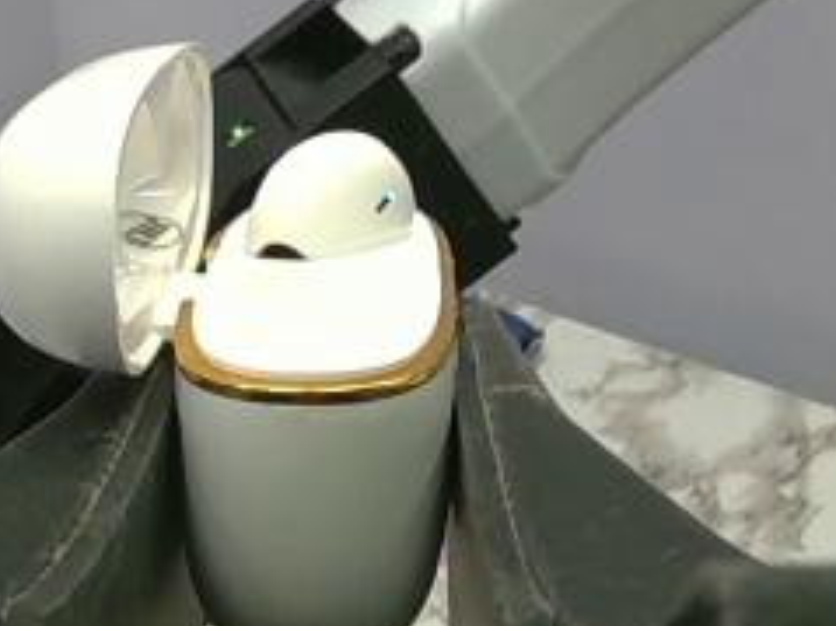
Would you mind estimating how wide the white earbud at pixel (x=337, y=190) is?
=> 0.6 inches
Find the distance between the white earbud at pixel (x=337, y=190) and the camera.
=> 5.1 inches
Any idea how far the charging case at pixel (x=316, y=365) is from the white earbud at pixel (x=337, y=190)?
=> 1.0 inches
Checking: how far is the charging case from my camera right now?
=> 4.2 inches
